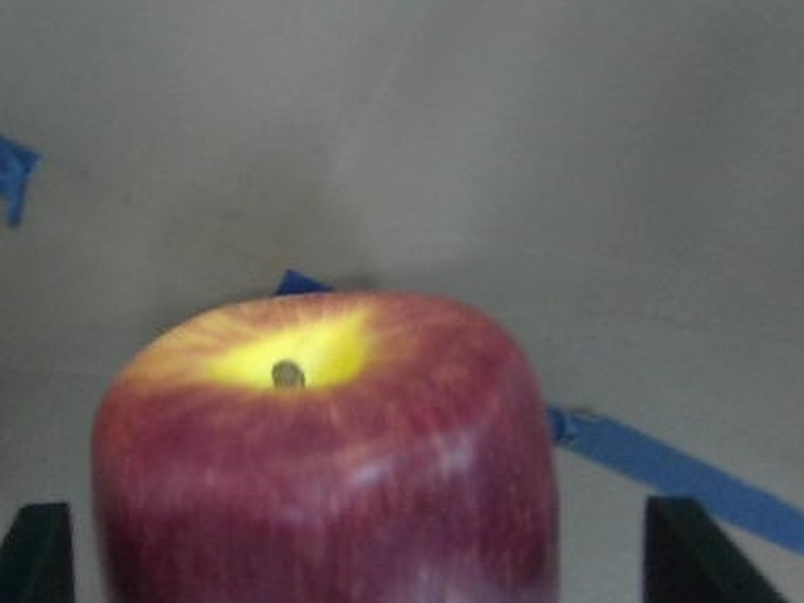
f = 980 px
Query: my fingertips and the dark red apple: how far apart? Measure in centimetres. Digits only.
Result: 3.8
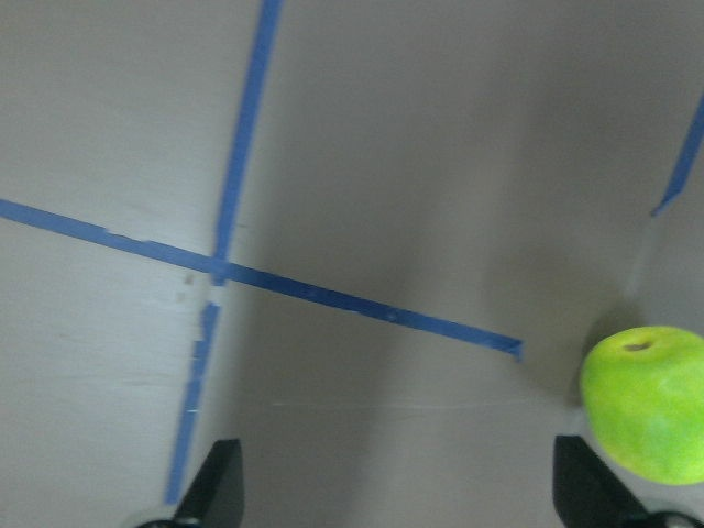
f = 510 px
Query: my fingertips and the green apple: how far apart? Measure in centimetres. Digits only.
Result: 17.0
